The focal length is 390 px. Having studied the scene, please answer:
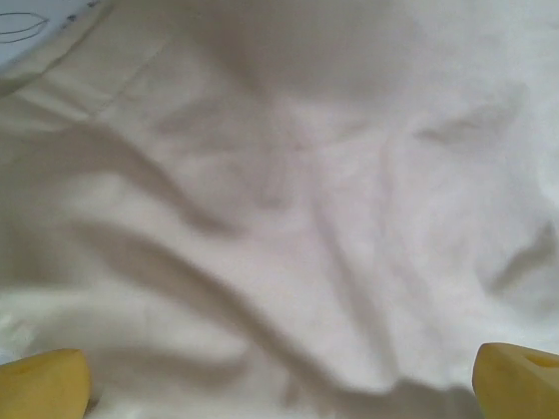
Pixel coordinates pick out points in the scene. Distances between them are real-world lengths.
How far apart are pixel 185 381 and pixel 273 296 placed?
5.0 centimetres

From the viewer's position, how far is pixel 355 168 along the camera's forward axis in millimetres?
184

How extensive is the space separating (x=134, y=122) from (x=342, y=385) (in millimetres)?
158

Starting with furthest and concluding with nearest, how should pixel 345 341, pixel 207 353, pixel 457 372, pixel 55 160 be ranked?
pixel 457 372 > pixel 345 341 > pixel 207 353 > pixel 55 160

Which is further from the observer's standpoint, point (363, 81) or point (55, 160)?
point (363, 81)

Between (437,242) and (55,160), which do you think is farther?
(437,242)

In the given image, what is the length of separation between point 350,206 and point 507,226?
116 mm

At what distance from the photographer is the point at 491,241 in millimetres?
231

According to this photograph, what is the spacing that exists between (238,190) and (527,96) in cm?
18.5

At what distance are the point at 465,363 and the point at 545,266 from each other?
8.7 cm

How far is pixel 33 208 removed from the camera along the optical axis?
12.9 centimetres

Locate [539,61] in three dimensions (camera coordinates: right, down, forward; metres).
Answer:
(0.151, -0.086, 0.229)

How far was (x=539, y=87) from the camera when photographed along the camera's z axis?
232 millimetres

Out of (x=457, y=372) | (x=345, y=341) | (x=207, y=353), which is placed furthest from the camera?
(x=457, y=372)

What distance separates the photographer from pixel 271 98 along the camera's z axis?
162mm

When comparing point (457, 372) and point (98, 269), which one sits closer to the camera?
point (98, 269)

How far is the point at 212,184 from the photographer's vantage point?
0.155 m

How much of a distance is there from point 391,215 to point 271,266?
0.069 meters

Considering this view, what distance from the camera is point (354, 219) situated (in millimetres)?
187

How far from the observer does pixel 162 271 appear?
149mm

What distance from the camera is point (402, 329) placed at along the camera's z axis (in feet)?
0.683

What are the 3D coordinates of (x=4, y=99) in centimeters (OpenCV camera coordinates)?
(-8.8, -3.5, 12.3)

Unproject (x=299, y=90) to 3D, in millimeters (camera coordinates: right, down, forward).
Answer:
(9, -51, 167)
